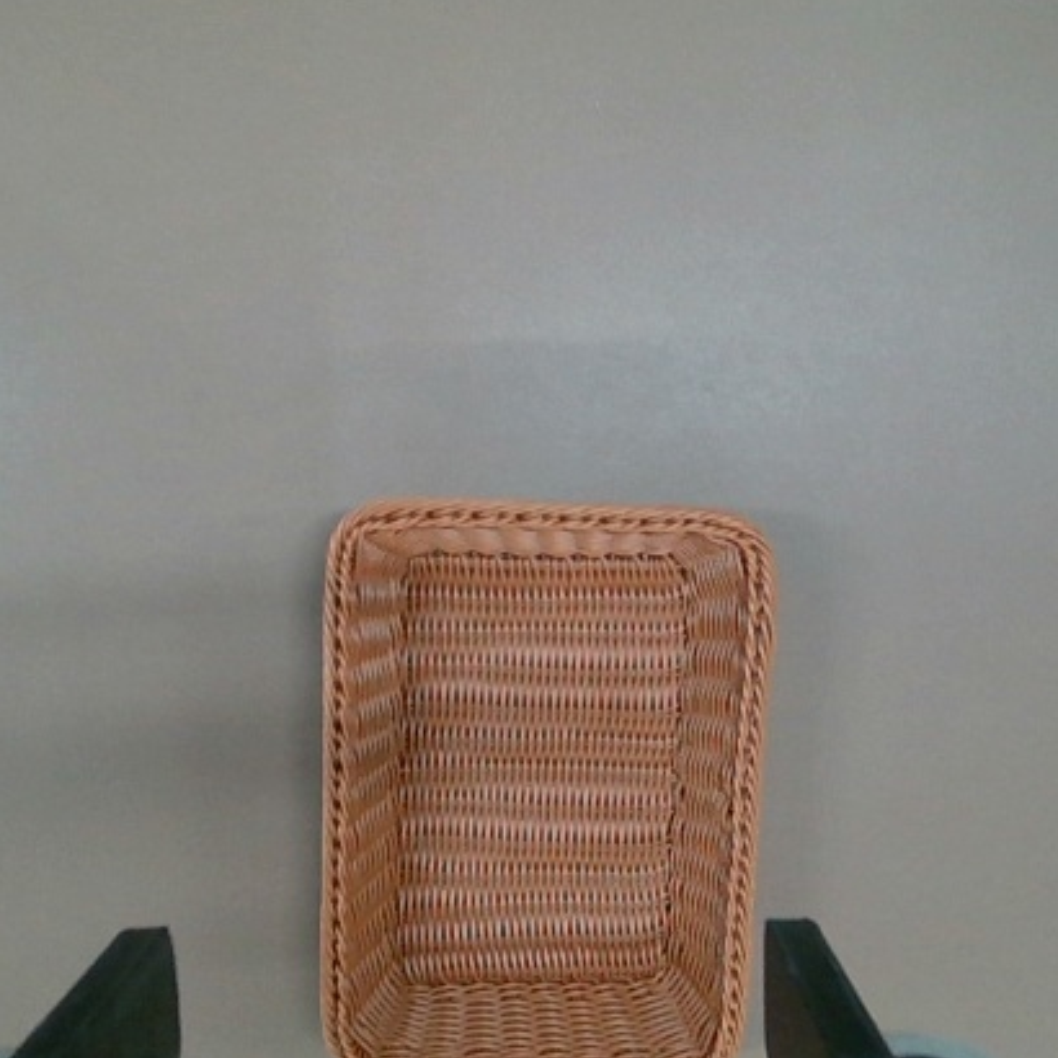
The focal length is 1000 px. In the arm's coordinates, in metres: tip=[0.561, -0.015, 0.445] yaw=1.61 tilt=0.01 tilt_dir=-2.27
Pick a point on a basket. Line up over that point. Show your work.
Basket: pixel (545, 669)
Going straight down, the gripper lands at: (519, 598)
Offset right in the picture ≈ 0.015 m
Offset up in the picture ≈ -0.043 m
Picture right, in the arm's axes = (cos(yaw), sin(yaw)) = (cos(1.61), sin(1.61)) = (-0.039, 0.999)
Picture up, in the arm's axes = (-sin(yaw), cos(yaw)) = (-0.999, -0.039)
Move = offset right × picture right + offset up × picture up = 0.015 × (-0.039, 0.999) + (-0.043) × (-0.999, -0.039) = (0.042, 0.017) m
Goal = tip + move = (0.561, -0.015) + (0.042, 0.017) = (0.603, 0.002) m
Distance to move = √(0.042² + 0.017²) = 0.045 m
Lined up already (within 0.02 m)? 0.045 ≥ 0.02, so no
